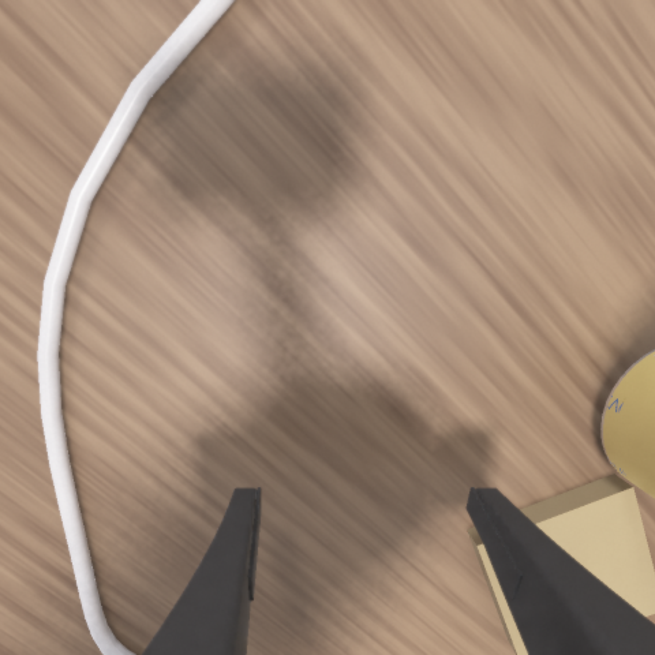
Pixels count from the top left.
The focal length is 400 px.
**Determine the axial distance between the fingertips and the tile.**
Approximately 0.6 cm

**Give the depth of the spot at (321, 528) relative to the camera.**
Approximately 13.8 cm

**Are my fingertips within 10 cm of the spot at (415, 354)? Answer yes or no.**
Yes

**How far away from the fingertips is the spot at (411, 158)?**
Approximately 9.9 cm

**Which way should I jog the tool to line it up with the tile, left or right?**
Right

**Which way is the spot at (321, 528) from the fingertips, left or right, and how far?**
1.1 cm to the left

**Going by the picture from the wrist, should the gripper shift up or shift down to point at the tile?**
Down

